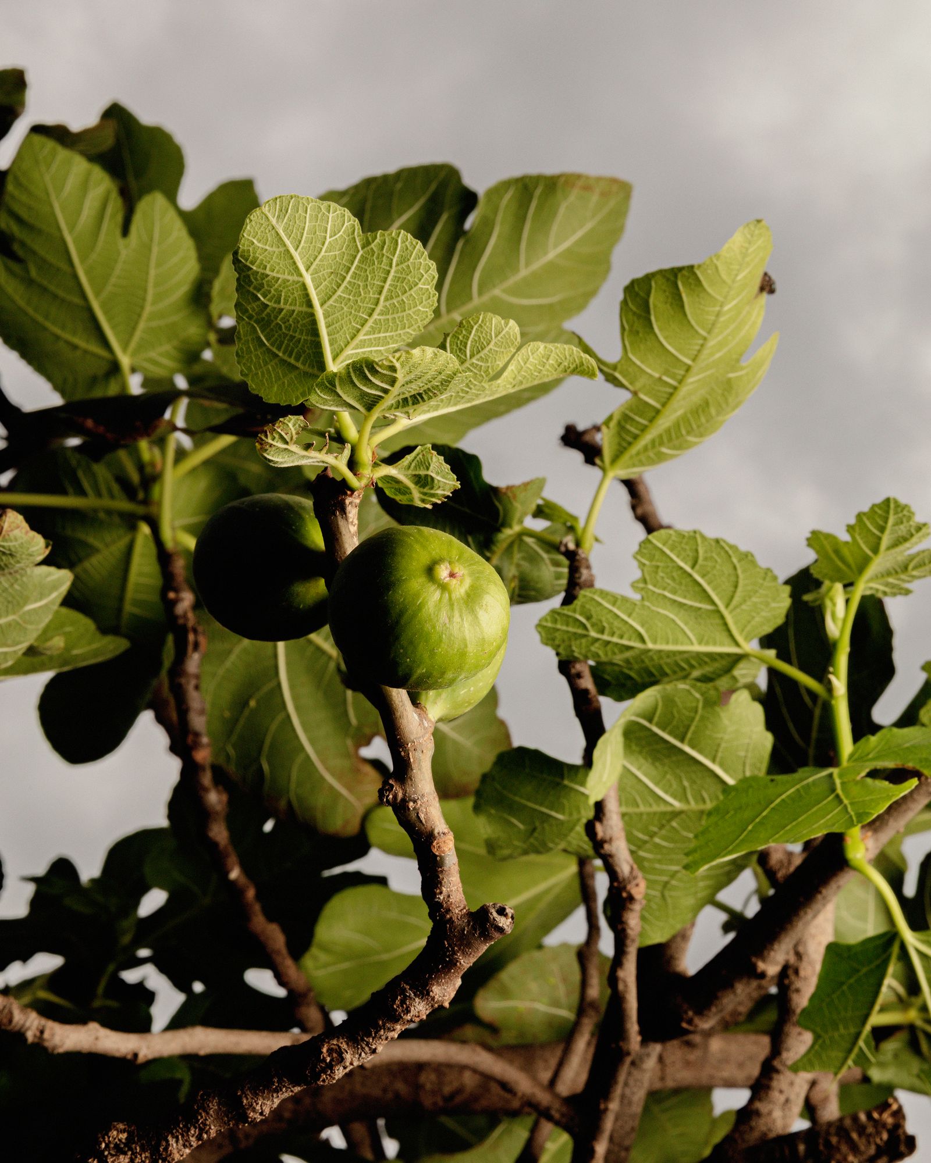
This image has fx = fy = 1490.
Tell me if the unripe fig at 418,609 would slide into a 110mm opening without touching the sides. Write 1 for yes and 0 for no.
1

20mm of clearance, enough for the dark green fig at 263,567? Write 1 for yes and 0 for no.
0

How far is the dark green fig at 263,567 away from the drooping leaf at 447,373? Answer in a sentence.
The dark green fig at 263,567 and the drooping leaf at 447,373 sit about 72mm from each other.

